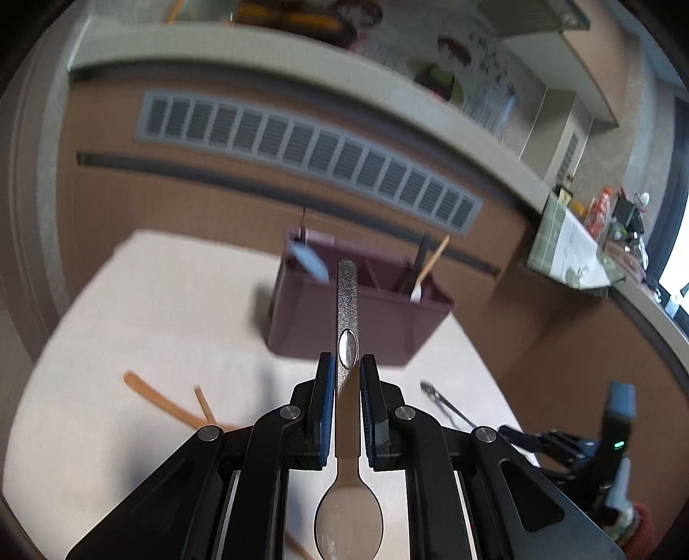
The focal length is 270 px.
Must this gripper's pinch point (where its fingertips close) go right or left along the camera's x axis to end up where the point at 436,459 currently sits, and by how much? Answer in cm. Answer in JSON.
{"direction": "right", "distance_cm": 2.3}

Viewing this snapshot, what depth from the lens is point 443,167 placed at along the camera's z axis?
37.6 centimetres

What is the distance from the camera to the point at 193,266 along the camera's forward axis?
0.319 meters

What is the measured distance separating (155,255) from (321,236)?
24.1 cm

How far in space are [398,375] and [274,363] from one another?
14.9 centimetres

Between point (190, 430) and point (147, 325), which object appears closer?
point (190, 430)

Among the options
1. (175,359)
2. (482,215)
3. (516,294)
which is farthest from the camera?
(516,294)

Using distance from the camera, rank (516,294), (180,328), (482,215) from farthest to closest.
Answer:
1. (516,294)
2. (482,215)
3. (180,328)

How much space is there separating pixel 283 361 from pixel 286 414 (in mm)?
194

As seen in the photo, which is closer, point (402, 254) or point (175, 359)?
point (175, 359)

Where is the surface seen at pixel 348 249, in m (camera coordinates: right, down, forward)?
(0.002, -0.046, 0.288)

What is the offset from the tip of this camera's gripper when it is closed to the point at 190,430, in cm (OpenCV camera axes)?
(-12.1, 7.3, 2.9)

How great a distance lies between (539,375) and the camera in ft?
2.290

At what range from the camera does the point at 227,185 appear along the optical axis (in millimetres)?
340

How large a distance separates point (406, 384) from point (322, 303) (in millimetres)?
154

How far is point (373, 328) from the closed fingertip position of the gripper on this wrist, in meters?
0.132

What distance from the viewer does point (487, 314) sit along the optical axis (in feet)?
1.959

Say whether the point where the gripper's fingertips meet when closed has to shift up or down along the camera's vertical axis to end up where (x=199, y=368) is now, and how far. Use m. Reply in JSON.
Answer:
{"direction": "down", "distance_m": 0.035}

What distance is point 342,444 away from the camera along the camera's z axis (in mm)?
98

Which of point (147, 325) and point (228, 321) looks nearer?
point (147, 325)

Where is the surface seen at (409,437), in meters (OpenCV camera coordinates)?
(0.019, 0.043, 0.068)

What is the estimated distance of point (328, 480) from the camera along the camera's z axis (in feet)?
0.561

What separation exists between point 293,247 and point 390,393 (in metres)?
0.142

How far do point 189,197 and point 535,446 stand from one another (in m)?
0.546

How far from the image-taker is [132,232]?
1.076 ft

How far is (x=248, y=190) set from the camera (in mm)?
352

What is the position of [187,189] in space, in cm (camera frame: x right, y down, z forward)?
(-23.5, -15.1, 32.3)
